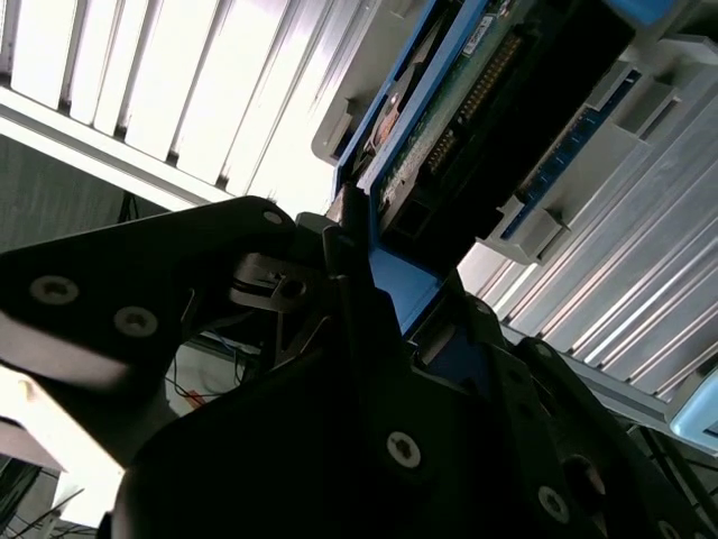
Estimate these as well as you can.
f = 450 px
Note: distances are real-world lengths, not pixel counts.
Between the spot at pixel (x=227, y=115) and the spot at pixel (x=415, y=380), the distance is 28.7 centimetres.
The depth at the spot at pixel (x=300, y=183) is 34.2 centimetres.
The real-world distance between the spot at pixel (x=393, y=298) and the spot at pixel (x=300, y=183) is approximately 22.8 centimetres.
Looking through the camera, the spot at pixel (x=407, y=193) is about 12.0 centimetres away.
